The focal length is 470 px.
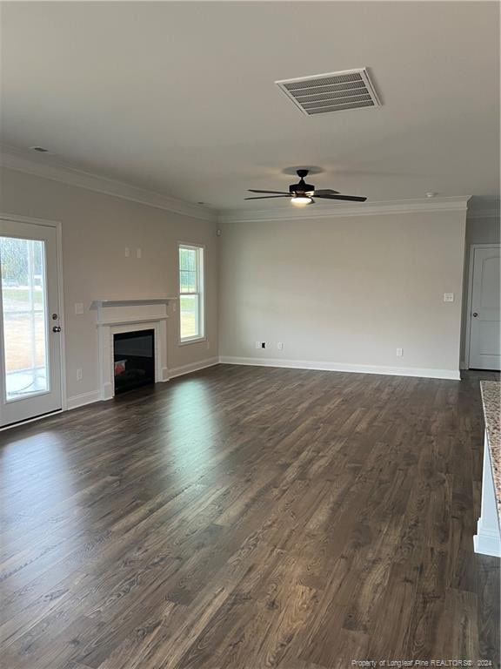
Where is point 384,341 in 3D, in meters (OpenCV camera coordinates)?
(2.14, 0.10, 7.46)

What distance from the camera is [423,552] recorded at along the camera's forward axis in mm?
2518

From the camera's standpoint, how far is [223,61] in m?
2.62

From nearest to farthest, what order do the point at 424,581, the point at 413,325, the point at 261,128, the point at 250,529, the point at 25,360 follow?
the point at 424,581
the point at 250,529
the point at 261,128
the point at 25,360
the point at 413,325

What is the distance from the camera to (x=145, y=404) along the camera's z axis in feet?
18.2

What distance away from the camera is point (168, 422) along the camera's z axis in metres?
4.86

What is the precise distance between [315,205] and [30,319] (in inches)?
182

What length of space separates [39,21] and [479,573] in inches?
136

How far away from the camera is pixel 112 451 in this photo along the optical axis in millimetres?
4000

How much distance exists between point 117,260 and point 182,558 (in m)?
4.30

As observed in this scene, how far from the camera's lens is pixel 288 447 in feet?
13.6

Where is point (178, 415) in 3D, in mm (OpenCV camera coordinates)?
(-784, 879, 5113)

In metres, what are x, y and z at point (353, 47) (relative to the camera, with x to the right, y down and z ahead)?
(0.54, -1.50, 2.45)

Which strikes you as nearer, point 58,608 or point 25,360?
point 58,608

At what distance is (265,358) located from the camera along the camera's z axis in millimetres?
8289

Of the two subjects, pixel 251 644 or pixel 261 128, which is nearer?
pixel 251 644

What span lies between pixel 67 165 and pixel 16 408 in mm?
2571

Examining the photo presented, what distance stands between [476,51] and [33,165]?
4017 mm

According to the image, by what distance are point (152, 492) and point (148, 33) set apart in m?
2.74

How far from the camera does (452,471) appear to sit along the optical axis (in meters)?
3.60

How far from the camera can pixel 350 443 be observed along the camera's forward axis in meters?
4.24

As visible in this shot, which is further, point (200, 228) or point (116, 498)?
point (200, 228)

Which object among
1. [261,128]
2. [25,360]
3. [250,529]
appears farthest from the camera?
[25,360]
